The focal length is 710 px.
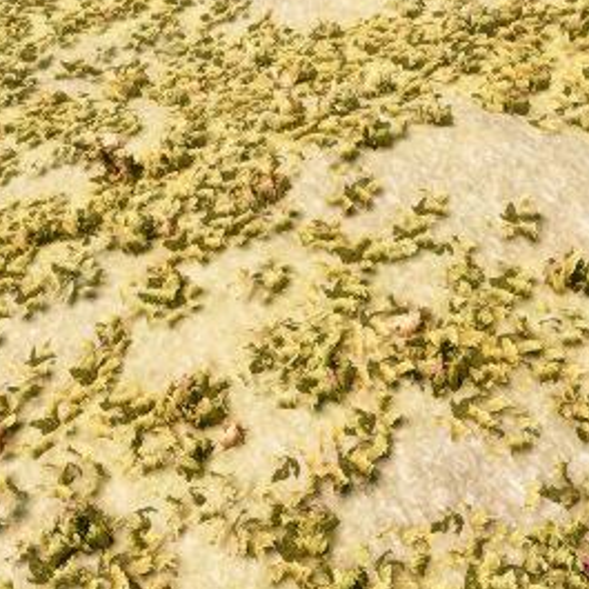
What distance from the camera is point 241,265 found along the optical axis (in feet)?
30.1

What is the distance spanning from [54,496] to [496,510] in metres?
4.45

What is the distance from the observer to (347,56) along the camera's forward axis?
44.6 ft

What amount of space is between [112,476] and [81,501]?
0.42 metres

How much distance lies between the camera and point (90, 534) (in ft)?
21.6

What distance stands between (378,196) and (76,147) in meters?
5.08

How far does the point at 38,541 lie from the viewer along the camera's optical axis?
6684mm

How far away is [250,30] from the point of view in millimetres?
15184

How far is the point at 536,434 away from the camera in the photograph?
742 cm

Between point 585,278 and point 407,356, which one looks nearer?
point 407,356

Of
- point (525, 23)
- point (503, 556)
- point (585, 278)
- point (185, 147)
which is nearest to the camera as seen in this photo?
point (503, 556)

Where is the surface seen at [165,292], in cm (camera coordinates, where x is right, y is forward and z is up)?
(-164, 876, 2)

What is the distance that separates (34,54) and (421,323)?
1077 centimetres

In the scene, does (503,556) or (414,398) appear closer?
(503,556)

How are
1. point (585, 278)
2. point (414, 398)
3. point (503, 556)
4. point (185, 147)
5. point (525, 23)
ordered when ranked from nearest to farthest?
point (503, 556) < point (414, 398) < point (585, 278) < point (185, 147) < point (525, 23)

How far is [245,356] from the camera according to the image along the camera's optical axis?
8.17 m

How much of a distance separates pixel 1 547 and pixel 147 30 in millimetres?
11775

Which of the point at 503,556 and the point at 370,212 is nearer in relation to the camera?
the point at 503,556

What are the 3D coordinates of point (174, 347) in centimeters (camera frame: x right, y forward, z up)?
(-147, 837, -65)

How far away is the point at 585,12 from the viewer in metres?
13.0

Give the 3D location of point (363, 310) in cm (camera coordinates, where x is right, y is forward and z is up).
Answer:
(76, 851, -20)

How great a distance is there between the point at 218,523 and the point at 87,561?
4.35 ft

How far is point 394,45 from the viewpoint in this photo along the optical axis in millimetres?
13434
